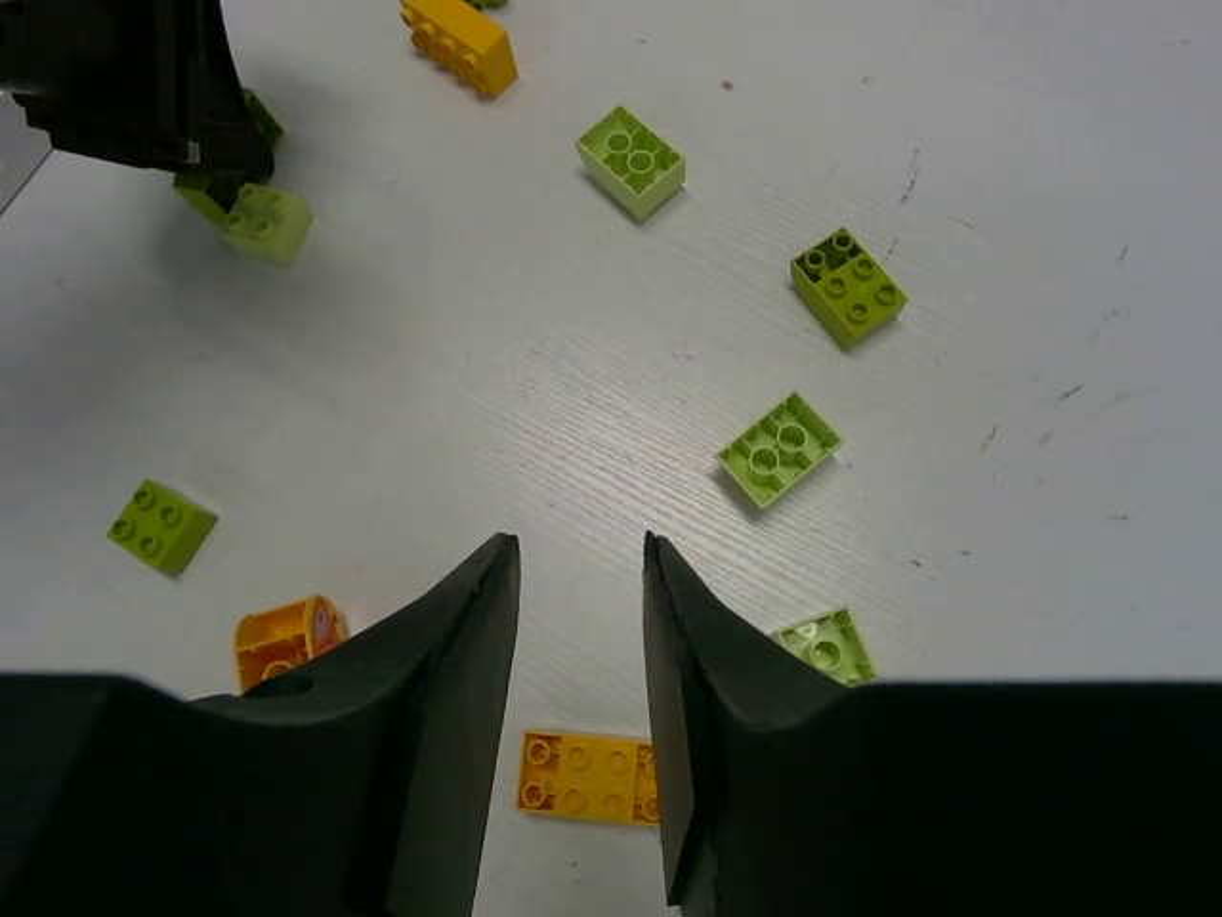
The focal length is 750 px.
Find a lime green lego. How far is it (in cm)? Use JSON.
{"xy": [163, 526], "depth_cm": 34.2}
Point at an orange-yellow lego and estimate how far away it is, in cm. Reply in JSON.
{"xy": [596, 778], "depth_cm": 29.9}
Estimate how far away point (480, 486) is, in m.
0.353
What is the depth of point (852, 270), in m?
0.345
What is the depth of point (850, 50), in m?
0.400
